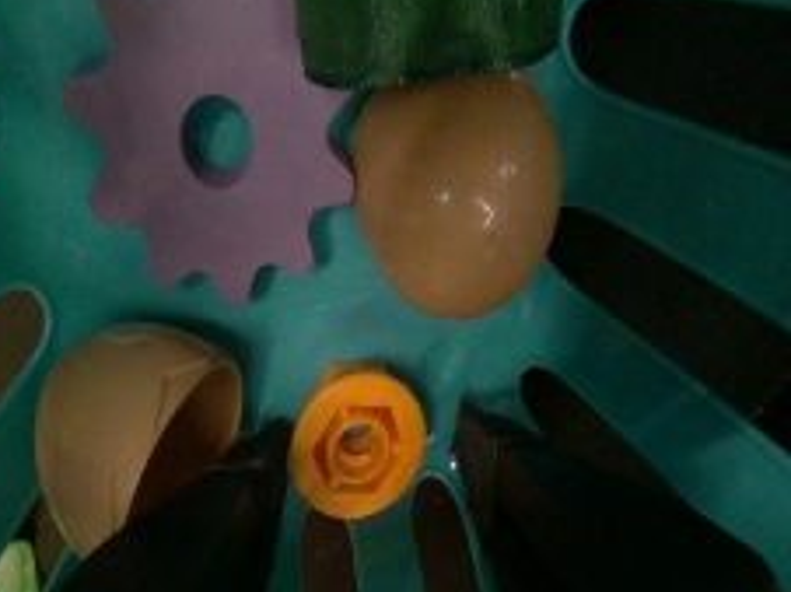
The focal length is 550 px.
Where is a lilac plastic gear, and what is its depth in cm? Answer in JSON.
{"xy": [138, 138], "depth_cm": 10.2}
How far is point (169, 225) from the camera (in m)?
0.109
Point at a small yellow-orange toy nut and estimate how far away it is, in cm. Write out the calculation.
Location: (358, 443)
Endpoints: (307, 411), (412, 481)
Size in pixels = sqrt((412 - 307)**2 + (481 - 411)**2) = 126 px
Physical size ~ 3.0 cm
Distance from the camera = focal length * physical size / size in pixels = 550 * 3.0 / 126 = 13.1 cm
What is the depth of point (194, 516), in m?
0.095
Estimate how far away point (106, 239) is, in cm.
11.8
